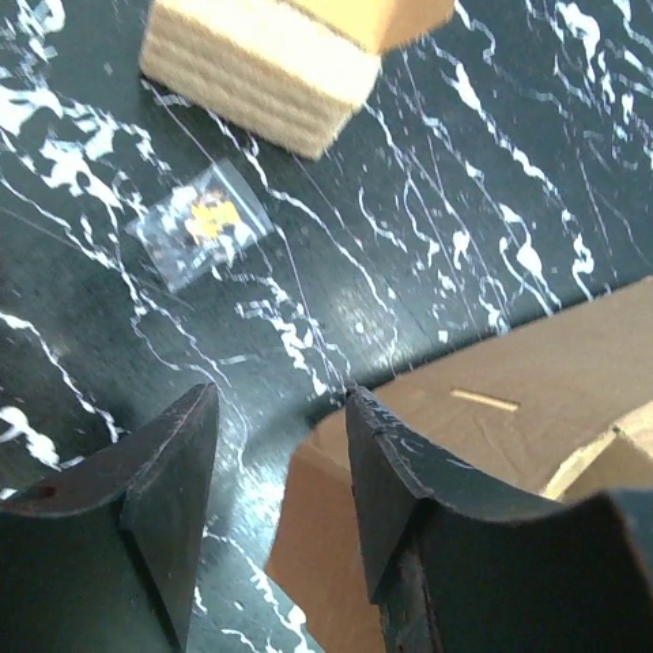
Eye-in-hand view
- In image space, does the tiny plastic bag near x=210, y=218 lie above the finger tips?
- yes
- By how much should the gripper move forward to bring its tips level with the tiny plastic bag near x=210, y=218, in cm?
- 11.2 centimeters
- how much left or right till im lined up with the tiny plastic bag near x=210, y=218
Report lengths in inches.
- left 1.3 inches
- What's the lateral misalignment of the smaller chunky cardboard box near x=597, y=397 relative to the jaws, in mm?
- right 100 millimeters
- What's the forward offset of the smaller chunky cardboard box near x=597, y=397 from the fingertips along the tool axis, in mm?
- 10 millimeters
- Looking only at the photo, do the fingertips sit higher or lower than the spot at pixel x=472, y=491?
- higher
